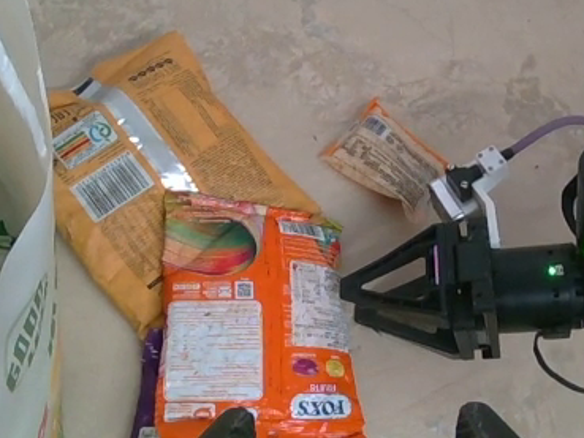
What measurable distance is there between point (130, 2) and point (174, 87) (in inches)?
4.66

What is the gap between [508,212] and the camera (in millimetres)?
537

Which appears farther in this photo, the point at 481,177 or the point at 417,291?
the point at 481,177

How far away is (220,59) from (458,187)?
222 millimetres

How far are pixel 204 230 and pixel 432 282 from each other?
0.507 feet

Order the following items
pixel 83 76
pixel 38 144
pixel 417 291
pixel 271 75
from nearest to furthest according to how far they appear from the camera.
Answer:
pixel 38 144 < pixel 417 291 < pixel 83 76 < pixel 271 75

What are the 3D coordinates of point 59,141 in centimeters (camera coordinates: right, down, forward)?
(-14.6, -4.9, 40.4)

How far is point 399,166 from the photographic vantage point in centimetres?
49.4

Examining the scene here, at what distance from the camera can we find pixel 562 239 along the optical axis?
1.780ft

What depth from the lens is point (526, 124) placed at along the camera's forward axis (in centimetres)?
58.7

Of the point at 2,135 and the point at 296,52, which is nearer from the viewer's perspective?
the point at 2,135

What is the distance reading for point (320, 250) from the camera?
0.440m

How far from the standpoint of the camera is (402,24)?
1.930ft

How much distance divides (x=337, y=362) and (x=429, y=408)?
0.300 ft

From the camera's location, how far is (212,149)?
0.433 meters

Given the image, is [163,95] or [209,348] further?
[163,95]

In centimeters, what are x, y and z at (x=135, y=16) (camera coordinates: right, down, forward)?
(-12.3, -16.1, 50.2)

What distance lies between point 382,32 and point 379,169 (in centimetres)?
16.4

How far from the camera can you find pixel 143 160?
0.418 m

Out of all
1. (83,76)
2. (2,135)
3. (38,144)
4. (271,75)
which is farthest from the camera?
(271,75)

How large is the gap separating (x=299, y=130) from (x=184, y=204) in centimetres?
13.0

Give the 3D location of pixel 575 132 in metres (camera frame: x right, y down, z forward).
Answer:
(0.288, -0.088, 0.602)

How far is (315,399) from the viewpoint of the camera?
0.389 meters
